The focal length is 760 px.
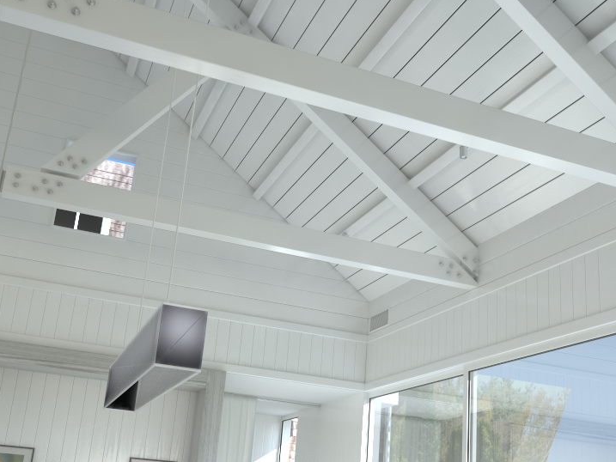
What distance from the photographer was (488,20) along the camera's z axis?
5259mm

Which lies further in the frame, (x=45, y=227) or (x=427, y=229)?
(x=45, y=227)

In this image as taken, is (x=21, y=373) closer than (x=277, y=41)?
No

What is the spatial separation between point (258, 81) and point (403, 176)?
3.14 meters

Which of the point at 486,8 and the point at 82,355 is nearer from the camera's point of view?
the point at 486,8

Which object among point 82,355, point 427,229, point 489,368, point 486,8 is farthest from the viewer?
point 82,355

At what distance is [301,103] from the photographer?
6.66 metres

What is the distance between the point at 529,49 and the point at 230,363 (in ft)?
15.0

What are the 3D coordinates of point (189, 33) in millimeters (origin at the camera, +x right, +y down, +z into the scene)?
(-570, -945, 3729)

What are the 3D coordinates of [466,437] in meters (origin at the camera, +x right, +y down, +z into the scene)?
(1.36, 1.78, 6.39)

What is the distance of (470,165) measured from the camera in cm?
620

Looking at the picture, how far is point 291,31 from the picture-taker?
6.50m

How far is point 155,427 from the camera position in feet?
25.8

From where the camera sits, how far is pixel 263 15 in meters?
6.60

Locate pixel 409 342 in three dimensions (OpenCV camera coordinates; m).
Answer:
(1.04, 1.14, 7.71)

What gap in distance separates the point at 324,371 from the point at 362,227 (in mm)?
1730

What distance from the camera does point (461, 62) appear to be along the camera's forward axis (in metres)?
5.54

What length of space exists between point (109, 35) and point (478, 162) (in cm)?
344

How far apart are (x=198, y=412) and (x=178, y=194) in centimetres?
239

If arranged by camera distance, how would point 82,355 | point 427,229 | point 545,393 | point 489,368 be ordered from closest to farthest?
point 545,393 → point 489,368 → point 427,229 → point 82,355

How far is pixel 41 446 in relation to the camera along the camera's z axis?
24.4 feet

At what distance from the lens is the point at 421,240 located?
7.36 m

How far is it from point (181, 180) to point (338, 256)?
2860mm
